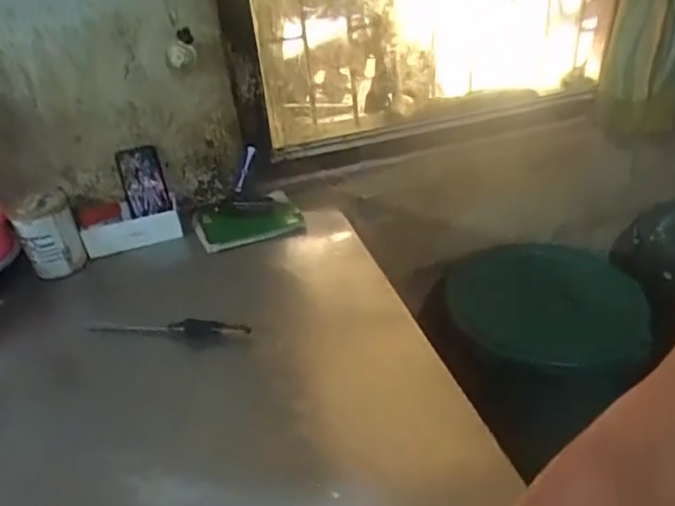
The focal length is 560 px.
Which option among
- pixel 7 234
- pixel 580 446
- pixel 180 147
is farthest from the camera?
pixel 180 147

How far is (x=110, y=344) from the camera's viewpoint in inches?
35.73

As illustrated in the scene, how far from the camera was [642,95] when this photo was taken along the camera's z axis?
1272 mm

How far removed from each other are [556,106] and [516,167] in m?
0.153

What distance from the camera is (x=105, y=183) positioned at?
3.618 ft

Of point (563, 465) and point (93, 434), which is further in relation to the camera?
point (93, 434)

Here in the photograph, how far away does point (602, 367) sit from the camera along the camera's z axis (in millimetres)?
1236

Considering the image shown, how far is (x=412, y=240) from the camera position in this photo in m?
1.431

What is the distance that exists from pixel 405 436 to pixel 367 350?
12.3 centimetres

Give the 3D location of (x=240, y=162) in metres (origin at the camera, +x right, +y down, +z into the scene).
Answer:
(-0.193, -0.179, 1.111)

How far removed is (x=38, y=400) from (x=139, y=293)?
10.19 inches

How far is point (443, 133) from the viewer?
1240 millimetres

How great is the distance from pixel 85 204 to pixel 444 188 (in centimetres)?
77.2

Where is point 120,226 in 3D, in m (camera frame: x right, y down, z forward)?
(-0.412, -0.050, 1.057)

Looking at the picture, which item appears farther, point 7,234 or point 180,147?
point 180,147

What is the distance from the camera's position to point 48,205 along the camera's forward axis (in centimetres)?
97.1

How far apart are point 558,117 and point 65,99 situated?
1000mm

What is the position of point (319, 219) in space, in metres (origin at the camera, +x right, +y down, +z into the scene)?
(-0.037, -0.067, 1.129)

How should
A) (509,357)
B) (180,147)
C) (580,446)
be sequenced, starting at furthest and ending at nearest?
(509,357), (180,147), (580,446)

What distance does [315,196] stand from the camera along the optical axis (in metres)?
1.228

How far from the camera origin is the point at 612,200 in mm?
1498

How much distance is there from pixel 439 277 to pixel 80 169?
3.054 feet
